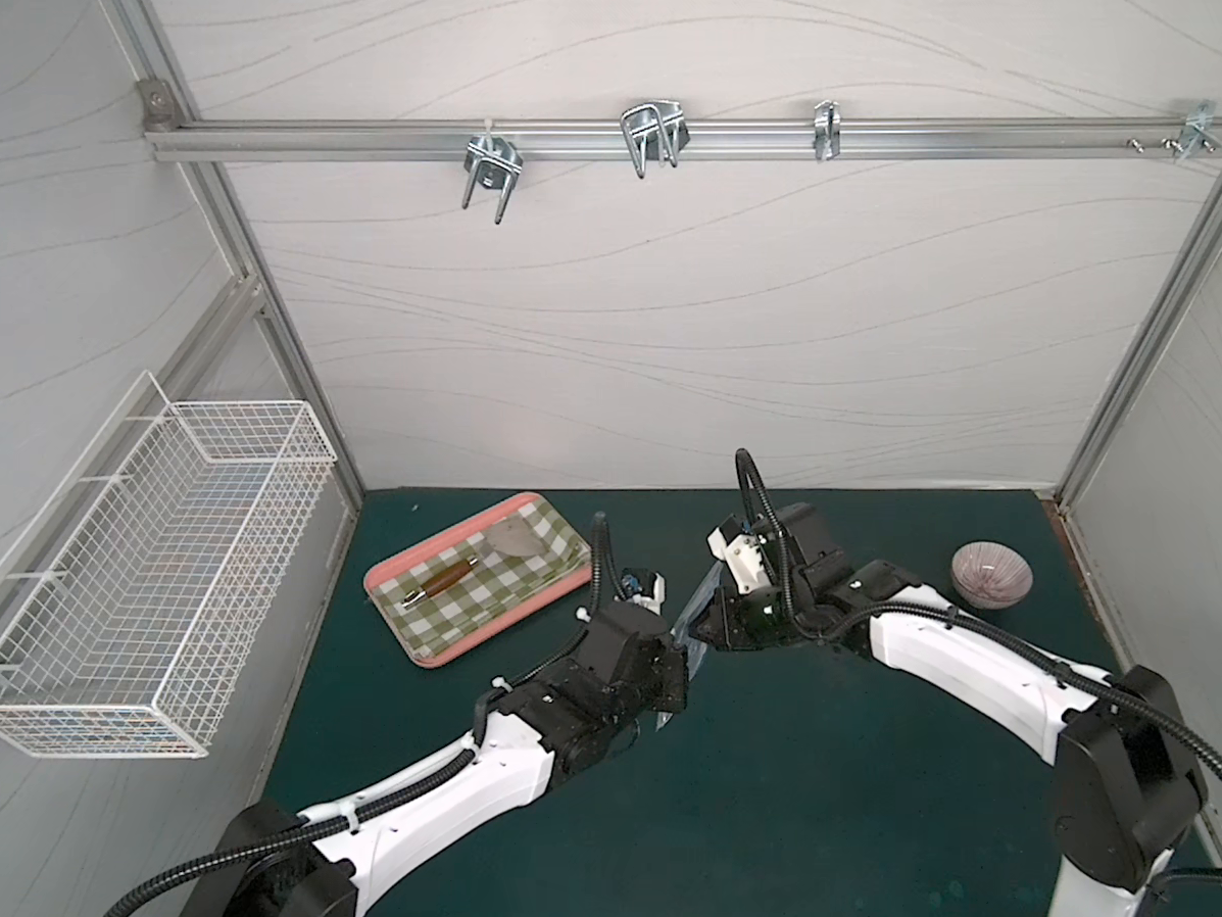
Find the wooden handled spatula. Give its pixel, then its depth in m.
(511, 534), 1.157 m
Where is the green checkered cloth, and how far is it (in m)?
(496, 568), 1.132 m
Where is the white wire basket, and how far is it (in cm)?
(190, 518), 77.0 cm
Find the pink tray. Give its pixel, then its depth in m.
(441, 596), 1.093 m
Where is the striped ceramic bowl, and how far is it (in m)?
(989, 575), 1.116 m
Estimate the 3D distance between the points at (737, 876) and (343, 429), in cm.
87.0
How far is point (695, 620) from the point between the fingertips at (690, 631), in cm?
2.7
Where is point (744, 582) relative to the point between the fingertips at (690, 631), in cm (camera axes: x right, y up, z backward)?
5.7, 5.8, 7.4
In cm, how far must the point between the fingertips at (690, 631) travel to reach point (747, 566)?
11.2
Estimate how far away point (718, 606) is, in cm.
76.3
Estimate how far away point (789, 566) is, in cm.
70.3
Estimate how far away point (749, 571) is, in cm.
81.7
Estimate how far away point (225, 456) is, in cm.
82.1
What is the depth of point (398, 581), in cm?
110.4
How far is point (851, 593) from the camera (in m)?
0.645
